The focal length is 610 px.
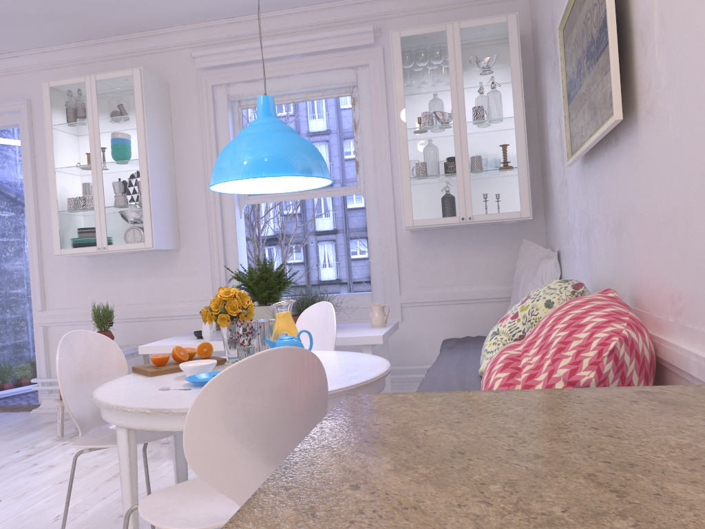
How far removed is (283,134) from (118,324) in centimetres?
293

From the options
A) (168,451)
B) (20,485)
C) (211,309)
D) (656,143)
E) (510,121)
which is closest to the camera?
(656,143)

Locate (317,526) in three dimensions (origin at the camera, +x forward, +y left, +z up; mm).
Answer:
(451, 26, -194)

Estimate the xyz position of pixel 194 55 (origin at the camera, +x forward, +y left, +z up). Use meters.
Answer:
(4.59, 1.19, 1.57)

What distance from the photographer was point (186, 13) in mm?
4442

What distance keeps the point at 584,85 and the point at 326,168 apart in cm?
111

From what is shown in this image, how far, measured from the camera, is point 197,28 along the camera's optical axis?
15.3 feet

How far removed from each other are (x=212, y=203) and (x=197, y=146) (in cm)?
46

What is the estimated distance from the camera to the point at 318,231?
26.2ft

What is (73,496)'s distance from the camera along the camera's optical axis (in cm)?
297

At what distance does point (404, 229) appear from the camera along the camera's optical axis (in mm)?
4034

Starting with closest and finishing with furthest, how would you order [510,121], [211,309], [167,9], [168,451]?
[211,309] < [168,451] < [510,121] < [167,9]

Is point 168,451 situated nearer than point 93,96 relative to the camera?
Yes

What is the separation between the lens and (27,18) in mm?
4338

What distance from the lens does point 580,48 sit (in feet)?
7.38

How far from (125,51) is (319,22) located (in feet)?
5.20

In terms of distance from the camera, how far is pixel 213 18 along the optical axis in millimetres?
4570

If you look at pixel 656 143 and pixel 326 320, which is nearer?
pixel 656 143

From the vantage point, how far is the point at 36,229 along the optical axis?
16.3ft

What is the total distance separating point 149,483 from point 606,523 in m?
2.02

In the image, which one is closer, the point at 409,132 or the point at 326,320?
the point at 326,320

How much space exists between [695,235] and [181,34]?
428 centimetres

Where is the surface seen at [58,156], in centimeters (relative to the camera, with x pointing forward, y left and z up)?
(452, 217, 80)
